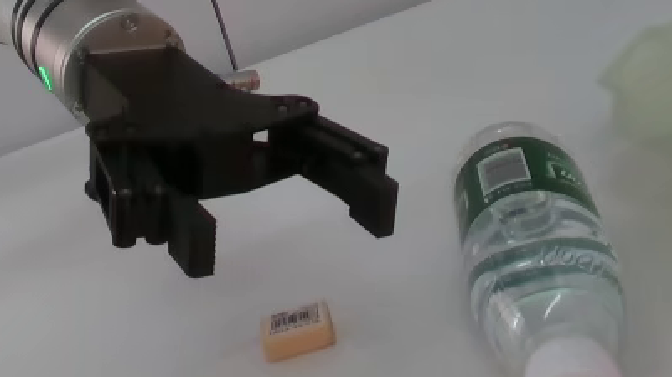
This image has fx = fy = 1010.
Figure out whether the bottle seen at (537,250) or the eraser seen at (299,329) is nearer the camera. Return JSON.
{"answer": "bottle"}

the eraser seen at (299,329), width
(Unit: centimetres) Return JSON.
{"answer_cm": 2.1}

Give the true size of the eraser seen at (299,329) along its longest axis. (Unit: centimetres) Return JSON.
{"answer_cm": 3.3}

